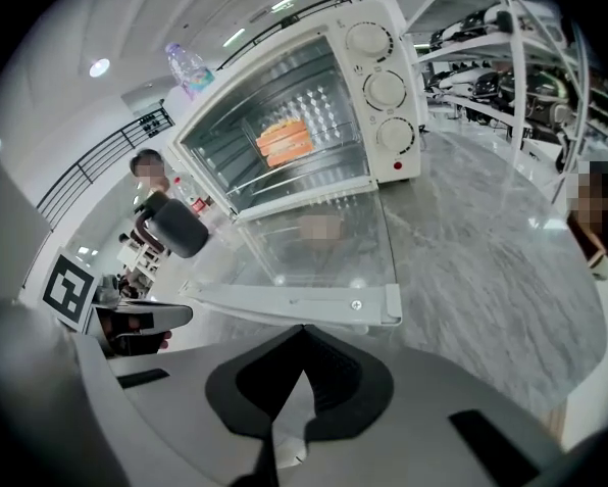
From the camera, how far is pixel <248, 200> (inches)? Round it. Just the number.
15
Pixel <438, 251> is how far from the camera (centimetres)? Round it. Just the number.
14
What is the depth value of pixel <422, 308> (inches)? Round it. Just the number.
4
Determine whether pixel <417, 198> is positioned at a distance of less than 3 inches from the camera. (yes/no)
No
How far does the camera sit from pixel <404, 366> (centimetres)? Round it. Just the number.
11
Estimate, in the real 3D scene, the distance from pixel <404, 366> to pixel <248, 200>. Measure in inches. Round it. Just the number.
17
